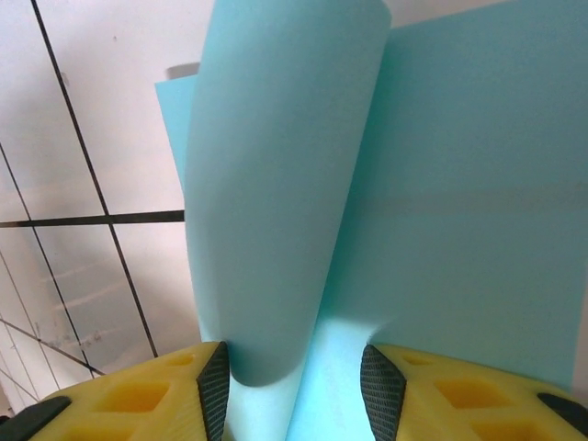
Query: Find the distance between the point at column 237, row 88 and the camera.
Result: 2.8in
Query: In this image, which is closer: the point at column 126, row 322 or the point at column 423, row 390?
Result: the point at column 423, row 390
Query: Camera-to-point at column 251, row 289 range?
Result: 3.5in
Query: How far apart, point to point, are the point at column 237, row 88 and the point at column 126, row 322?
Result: 5.7in
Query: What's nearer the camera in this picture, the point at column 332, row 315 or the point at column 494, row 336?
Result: the point at column 494, row 336
